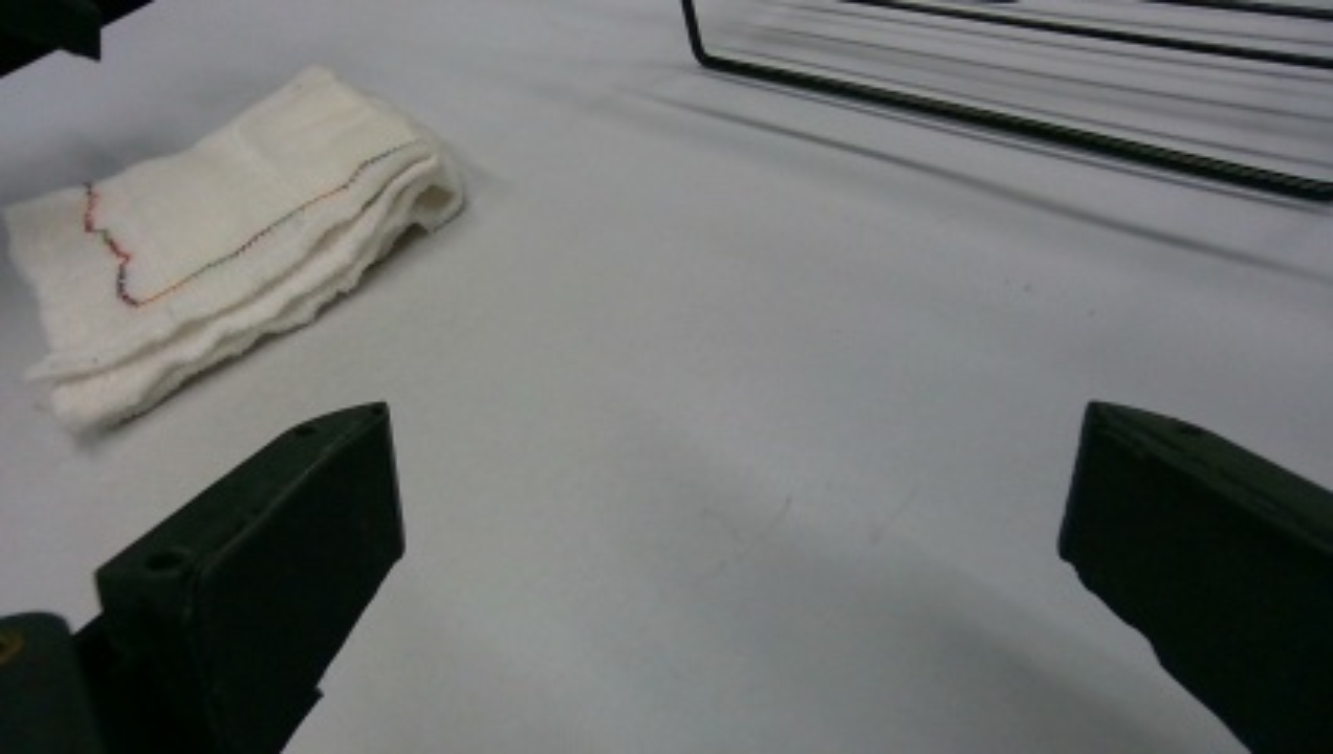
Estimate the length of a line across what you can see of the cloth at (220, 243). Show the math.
True size ≈ 14.5 cm
Endpoints: (44, 325), (438, 143)
Apparent size = √((438 − 44)² + (325 − 143)²) = 434 px
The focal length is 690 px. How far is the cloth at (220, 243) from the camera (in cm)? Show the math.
Distance from the camera = focal length × true size ÷ apparent size = 690 × 14.5 ÷ 434 = 23.1 cm
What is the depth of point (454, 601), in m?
0.147
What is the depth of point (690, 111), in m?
0.246
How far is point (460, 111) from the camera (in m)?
0.285
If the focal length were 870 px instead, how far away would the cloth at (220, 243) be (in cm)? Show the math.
Distance from the camera = focal length × true size ÷ apparent size = 870 × 14.5 ÷ 434 = 29.1 cm
